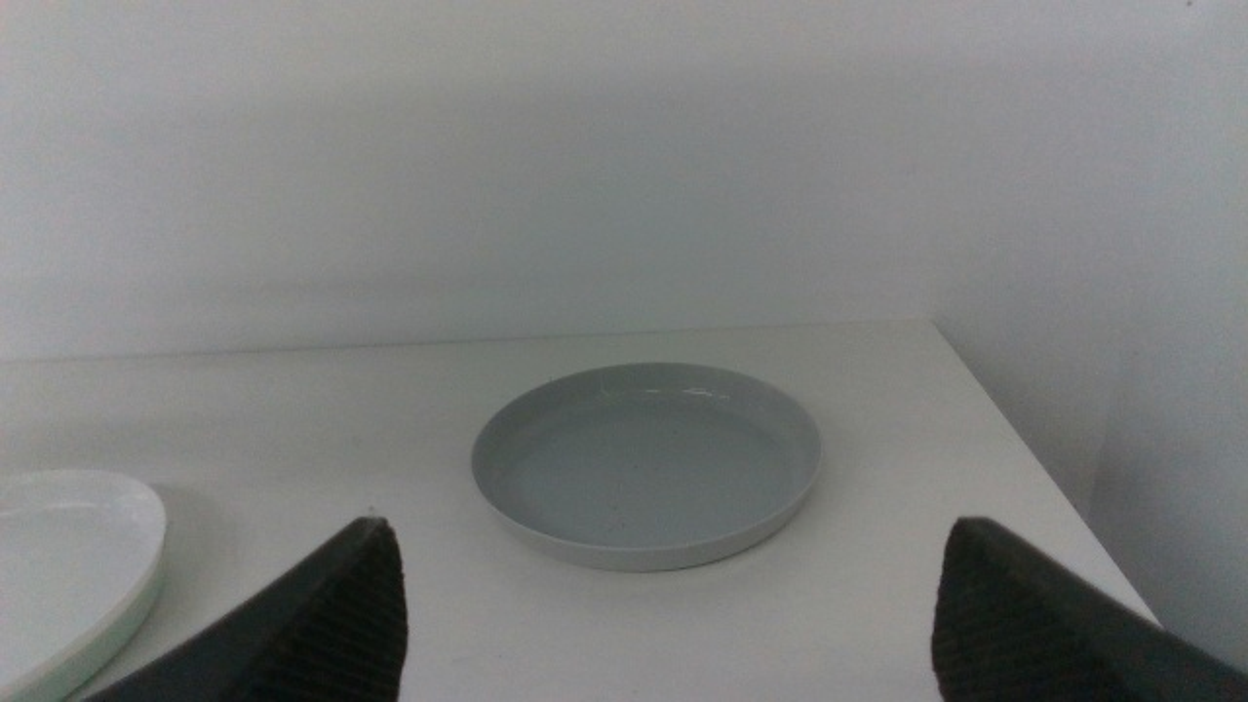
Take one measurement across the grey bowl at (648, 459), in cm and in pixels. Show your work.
Physical size ≈ 18.3 cm
Opposite edges: (472, 467), (818, 467)
Size in the image = 818 − 472 = 346 px
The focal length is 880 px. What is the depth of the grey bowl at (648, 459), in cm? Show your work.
Depth = focal length × physical size ÷ size in the image = 880 × 18.3 ÷ 346 = 46.5 cm
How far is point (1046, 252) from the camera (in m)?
0.63
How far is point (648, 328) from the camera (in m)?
0.66
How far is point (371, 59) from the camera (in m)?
0.58
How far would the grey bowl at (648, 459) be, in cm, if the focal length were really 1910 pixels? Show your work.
Depth = focal length × physical size ÷ size in the image = 1910 × 18.3 ÷ 346 = 101.0 cm
